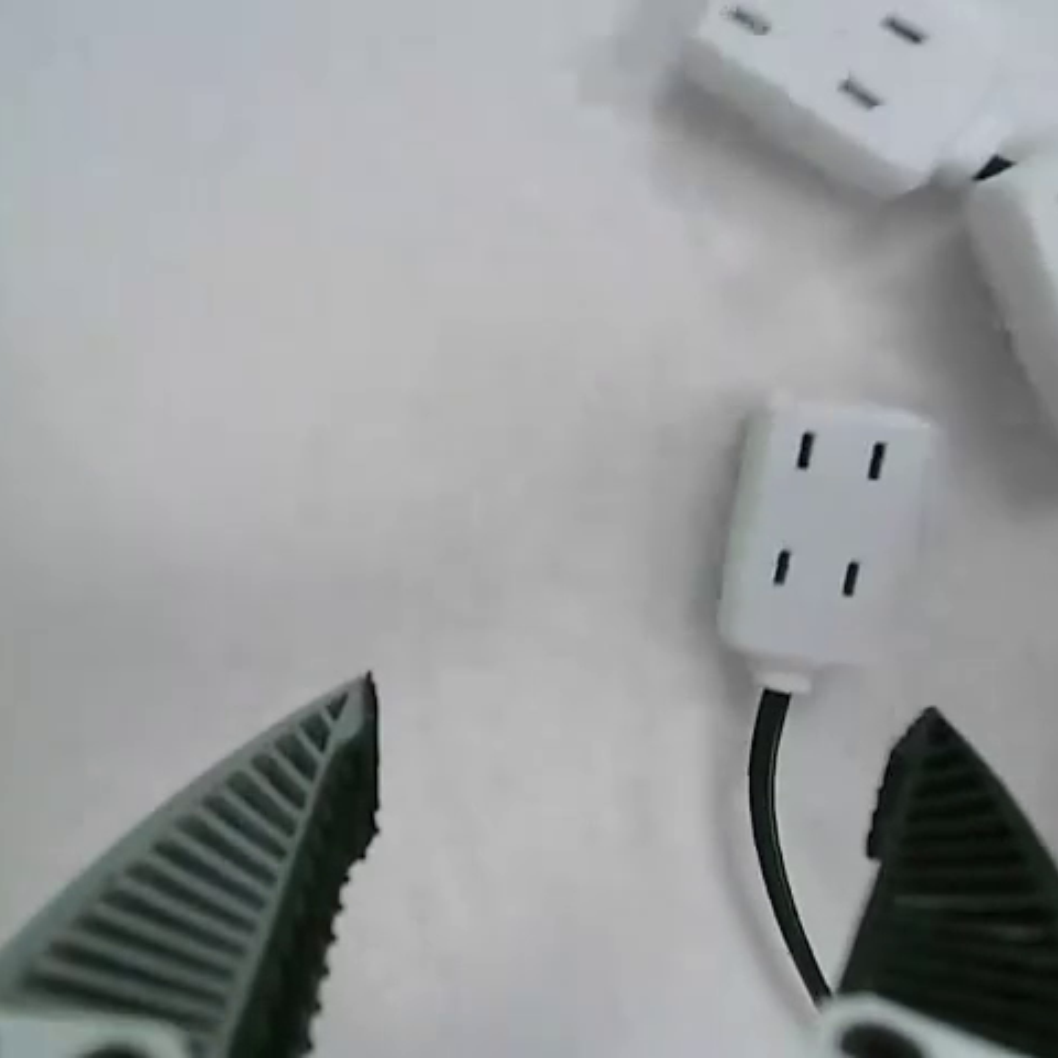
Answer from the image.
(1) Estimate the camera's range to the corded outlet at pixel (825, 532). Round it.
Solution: about 17 centimeters
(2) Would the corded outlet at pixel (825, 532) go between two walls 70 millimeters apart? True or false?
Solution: true
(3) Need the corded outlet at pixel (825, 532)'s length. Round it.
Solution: about 5 centimeters
